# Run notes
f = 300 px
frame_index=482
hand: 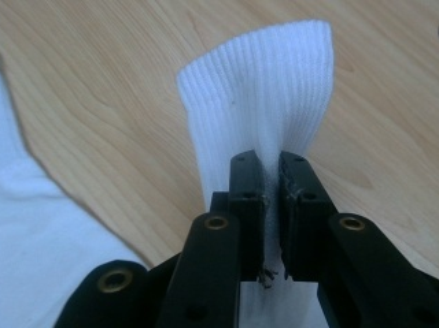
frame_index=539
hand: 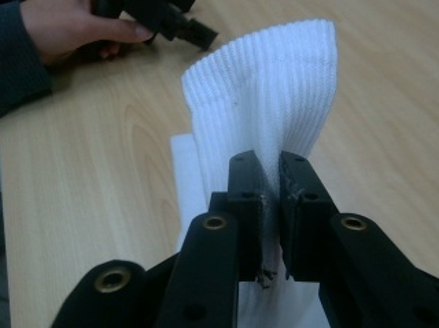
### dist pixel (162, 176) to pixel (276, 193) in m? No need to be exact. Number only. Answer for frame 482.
0.11

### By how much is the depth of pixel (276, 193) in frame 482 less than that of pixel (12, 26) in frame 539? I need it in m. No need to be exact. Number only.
0.18

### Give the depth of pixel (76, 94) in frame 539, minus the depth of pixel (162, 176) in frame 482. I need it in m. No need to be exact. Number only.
0.13

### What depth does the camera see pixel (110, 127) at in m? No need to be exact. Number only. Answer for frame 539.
0.30

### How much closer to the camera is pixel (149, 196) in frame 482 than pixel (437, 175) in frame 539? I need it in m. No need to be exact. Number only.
0.06

